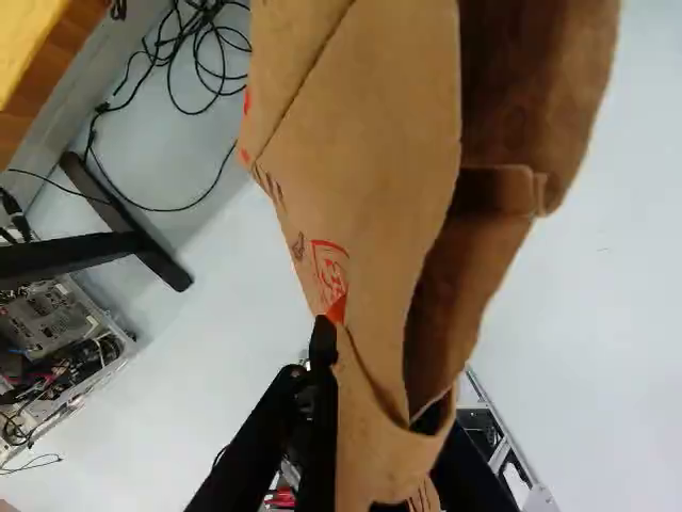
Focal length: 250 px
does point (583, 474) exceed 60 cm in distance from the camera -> yep
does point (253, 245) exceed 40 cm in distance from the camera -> yep
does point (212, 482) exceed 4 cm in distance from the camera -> yep
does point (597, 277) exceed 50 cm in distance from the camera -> yep
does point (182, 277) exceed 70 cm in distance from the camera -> yep
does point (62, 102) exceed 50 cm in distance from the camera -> yep
